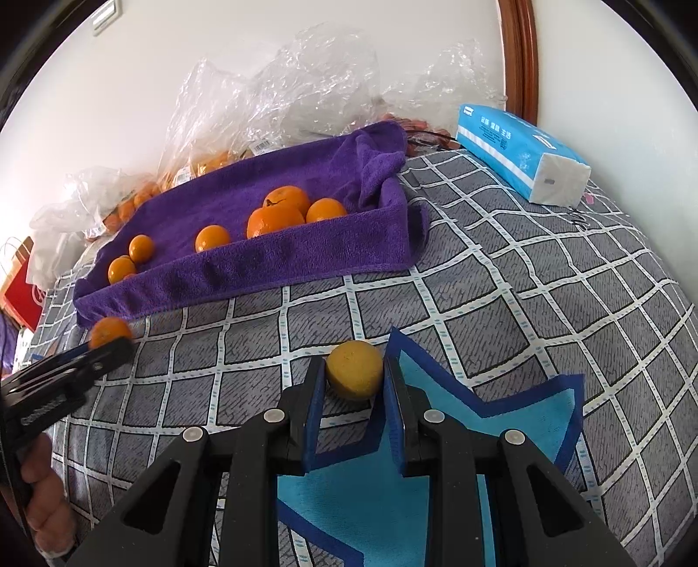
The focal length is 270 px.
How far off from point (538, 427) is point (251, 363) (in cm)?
14.6

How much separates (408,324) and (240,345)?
96 mm

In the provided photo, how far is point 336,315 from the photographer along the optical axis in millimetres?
150

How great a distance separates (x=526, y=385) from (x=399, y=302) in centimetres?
8.2

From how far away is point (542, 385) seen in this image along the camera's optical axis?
94mm

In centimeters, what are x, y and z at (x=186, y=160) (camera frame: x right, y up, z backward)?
(-28.0, 22.8, -34.2)

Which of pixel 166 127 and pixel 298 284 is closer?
pixel 298 284

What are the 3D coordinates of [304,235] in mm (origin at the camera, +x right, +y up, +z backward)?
(-30, 37, -155)

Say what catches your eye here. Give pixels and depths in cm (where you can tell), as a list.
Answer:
- small yellow fruit (354, 369): 10.7 cm
- blue tissue pack (519, 153): 18.3 cm
- tray (279, 266): 16.4 cm
- red bag (20, 284)

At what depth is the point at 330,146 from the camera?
28.7cm

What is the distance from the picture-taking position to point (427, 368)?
0.120 m

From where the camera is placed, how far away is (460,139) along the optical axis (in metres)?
0.277

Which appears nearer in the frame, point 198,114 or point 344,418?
point 344,418

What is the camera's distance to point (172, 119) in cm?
29.6

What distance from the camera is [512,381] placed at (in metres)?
0.104

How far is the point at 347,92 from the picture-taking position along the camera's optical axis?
265 millimetres

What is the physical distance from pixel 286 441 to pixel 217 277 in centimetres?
13.1

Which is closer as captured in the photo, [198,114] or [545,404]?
[545,404]
